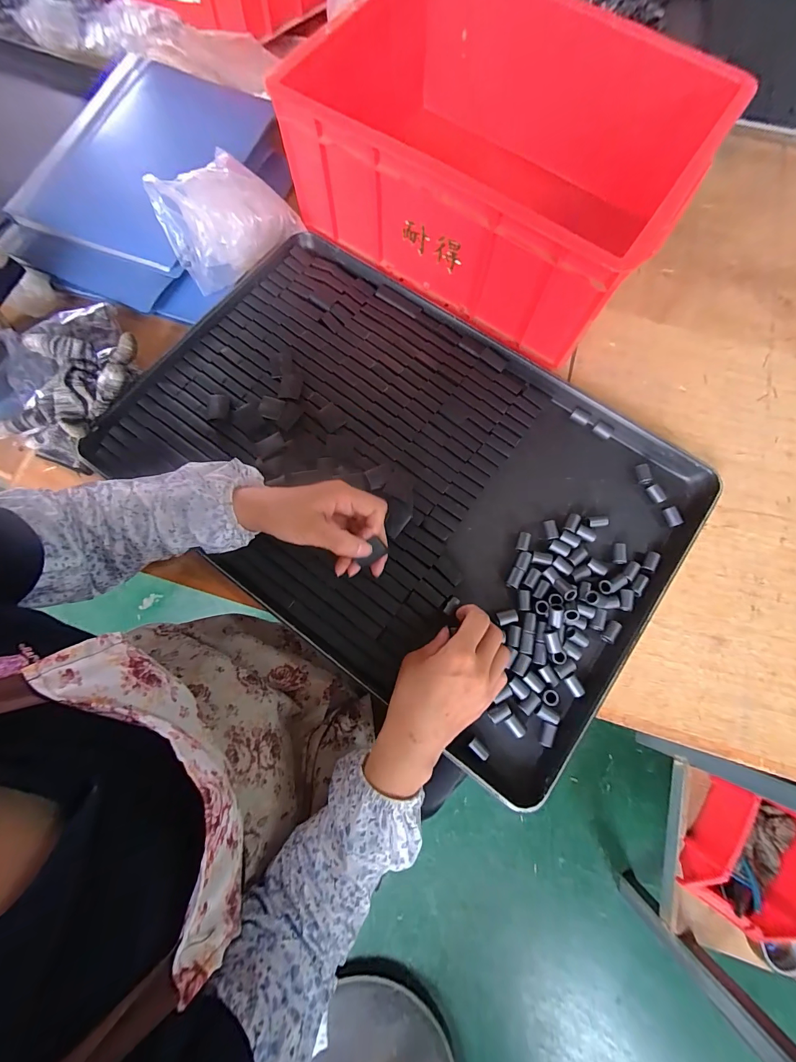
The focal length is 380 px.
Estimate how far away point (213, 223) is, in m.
0.425
